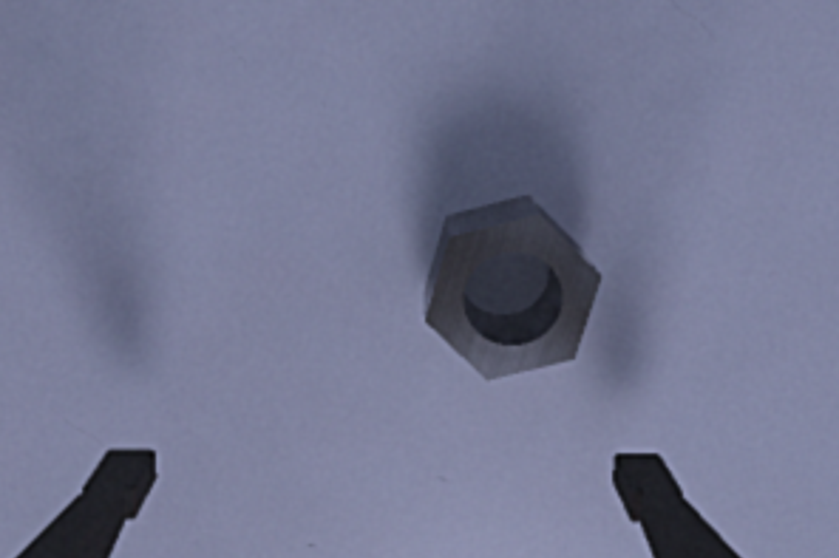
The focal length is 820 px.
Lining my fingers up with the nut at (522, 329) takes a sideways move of 0.029m right.
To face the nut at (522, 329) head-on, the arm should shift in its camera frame up.
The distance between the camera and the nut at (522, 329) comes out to 0.175m.
